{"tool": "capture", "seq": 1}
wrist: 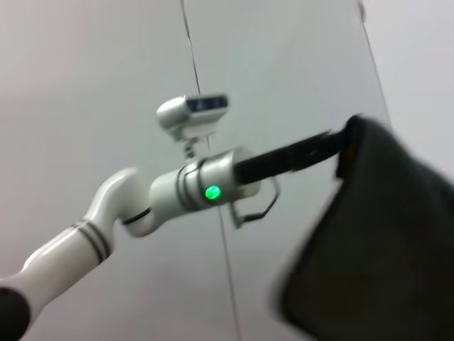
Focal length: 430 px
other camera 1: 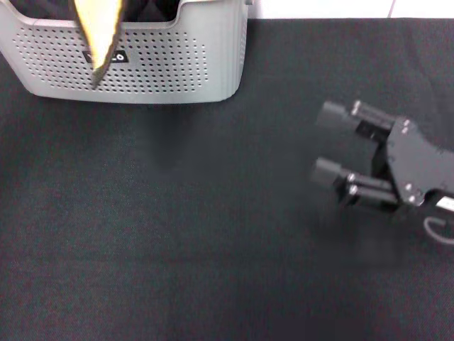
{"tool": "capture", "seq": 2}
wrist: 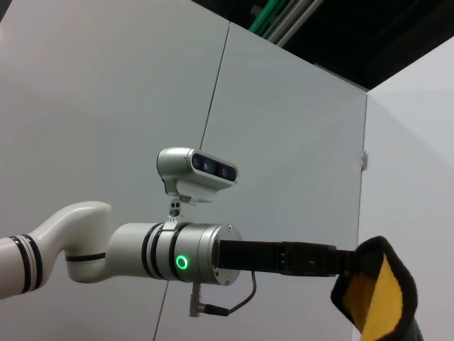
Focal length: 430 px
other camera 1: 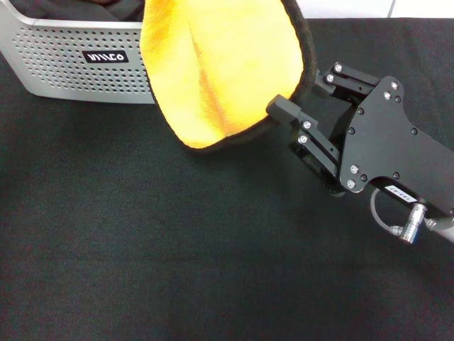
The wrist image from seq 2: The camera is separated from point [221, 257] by 46 cm.
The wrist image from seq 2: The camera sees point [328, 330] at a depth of 86 cm.
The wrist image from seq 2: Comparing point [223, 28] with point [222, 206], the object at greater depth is point [223, 28].
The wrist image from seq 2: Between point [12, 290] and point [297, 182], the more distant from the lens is point [297, 182].
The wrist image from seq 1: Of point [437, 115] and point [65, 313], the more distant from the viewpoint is point [437, 115].
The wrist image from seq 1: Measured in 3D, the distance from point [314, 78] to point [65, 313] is 66 cm.
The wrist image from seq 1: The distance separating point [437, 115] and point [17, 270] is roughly 78 cm.
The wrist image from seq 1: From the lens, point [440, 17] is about 77 cm away.
